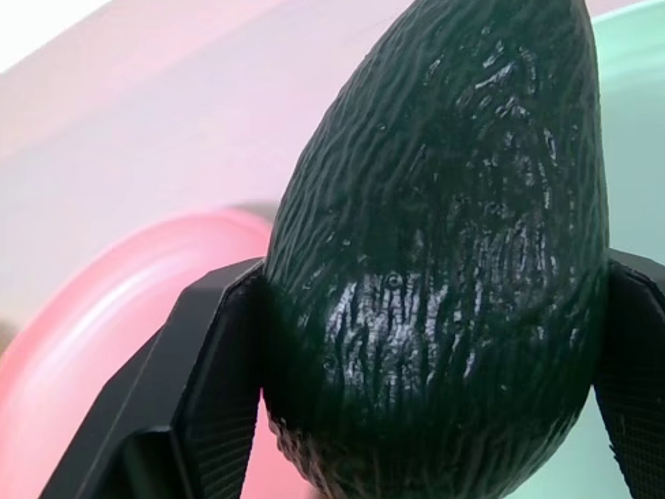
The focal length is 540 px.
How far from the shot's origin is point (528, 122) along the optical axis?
0.251 ft

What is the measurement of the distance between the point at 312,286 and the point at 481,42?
4.6 centimetres

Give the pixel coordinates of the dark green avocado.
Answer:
(442, 244)

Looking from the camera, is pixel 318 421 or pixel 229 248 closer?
pixel 318 421

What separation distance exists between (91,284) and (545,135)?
0.264 meters

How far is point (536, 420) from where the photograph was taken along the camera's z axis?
0.228ft

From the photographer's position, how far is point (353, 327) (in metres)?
0.071

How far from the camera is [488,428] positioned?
68 mm

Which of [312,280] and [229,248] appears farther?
[229,248]

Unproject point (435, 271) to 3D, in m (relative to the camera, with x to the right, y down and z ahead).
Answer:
(0.014, 0.003, 0.070)

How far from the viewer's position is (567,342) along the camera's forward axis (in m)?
0.070

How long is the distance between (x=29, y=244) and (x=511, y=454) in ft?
1.313

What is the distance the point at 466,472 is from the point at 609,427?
28 millimetres

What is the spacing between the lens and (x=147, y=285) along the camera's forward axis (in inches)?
10.89

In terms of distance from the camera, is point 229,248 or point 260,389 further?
point 229,248

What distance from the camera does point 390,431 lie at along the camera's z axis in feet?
0.225

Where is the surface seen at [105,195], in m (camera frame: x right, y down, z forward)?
(-0.150, -0.036, 0.364)

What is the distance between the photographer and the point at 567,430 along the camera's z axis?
0.247 feet
